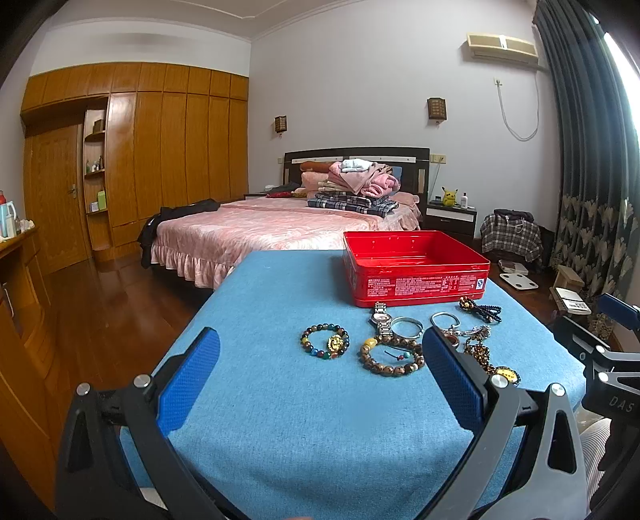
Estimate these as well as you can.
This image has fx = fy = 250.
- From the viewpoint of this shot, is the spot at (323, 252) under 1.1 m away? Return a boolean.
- true
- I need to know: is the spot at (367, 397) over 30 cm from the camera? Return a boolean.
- false
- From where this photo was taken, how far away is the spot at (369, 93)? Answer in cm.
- 230.5 cm
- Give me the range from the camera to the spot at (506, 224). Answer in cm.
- 172.5 cm
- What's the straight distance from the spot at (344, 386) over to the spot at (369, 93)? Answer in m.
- 2.984 m
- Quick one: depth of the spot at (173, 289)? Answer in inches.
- 65.4 in
